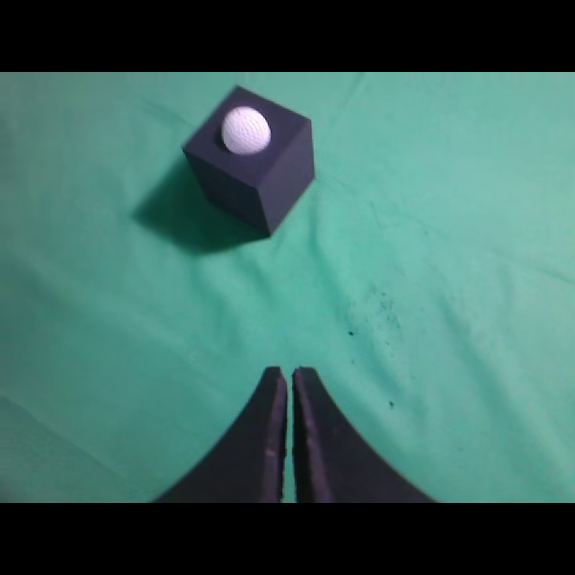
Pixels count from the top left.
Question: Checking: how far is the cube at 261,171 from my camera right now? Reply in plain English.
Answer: It's about 36.0 cm away.

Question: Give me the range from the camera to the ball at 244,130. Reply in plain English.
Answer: 36.1 cm.

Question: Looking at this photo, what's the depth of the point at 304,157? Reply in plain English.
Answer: 40.4 cm from the camera.

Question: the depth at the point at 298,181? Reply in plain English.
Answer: Roughly 41.5 cm.

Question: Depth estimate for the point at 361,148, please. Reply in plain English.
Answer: 46.1 cm, roughly.

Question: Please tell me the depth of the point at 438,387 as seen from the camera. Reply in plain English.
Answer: Somewhere near 35.4 cm.

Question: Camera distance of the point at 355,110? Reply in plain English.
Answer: Its depth is about 48.2 cm.

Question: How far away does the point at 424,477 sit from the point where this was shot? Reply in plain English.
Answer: Maybe 32.9 cm.

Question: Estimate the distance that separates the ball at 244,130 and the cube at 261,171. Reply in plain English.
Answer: I'd say 3.7 cm.

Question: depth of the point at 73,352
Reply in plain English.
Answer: Its depth is about 40.0 cm.

